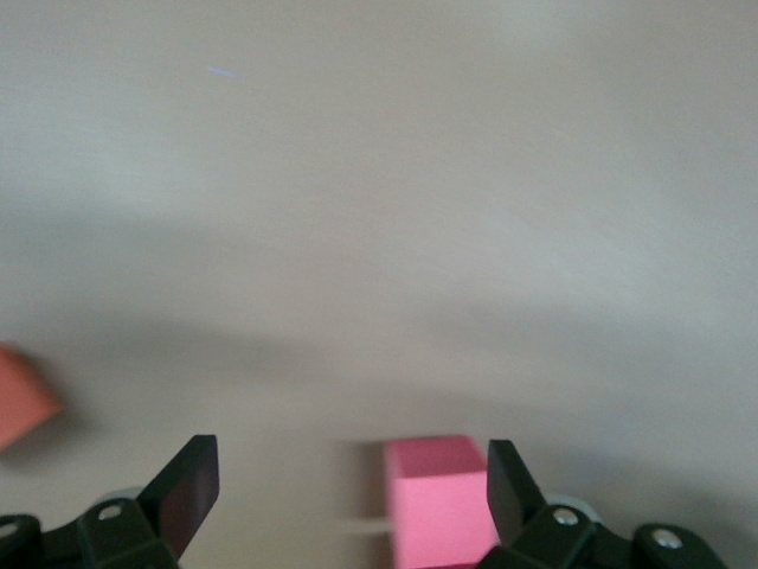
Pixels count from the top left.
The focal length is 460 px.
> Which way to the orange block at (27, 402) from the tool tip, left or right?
Left.
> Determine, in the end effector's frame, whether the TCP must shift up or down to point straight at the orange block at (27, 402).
Down.
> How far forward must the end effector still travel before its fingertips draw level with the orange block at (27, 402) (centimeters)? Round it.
Approximately 13 cm.
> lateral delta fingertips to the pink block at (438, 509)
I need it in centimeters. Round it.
Right by 4 cm.
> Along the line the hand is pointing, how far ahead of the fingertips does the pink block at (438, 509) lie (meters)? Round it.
Approximately 0.10 m.
